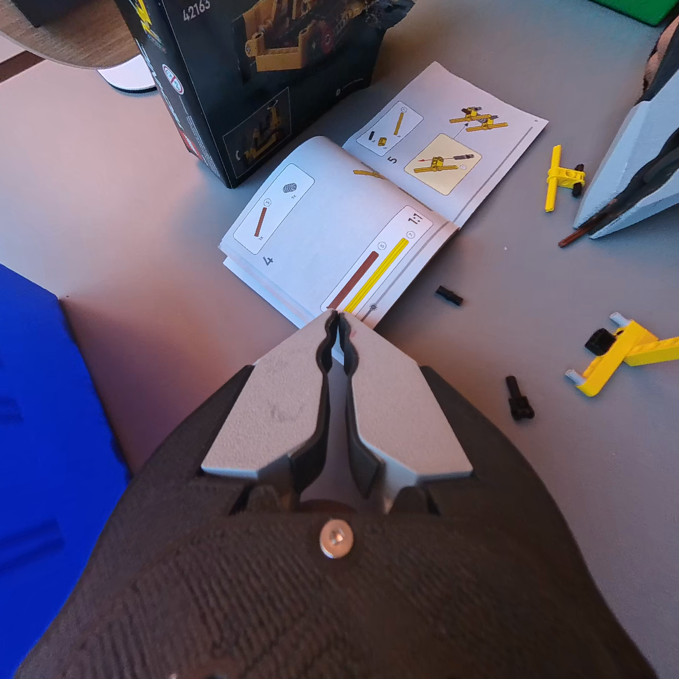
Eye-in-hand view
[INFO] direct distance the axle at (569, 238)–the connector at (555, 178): 46 mm
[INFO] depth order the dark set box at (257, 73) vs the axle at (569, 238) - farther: the axle
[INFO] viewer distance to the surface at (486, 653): 38 mm
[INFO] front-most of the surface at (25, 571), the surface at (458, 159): the surface at (25, 571)
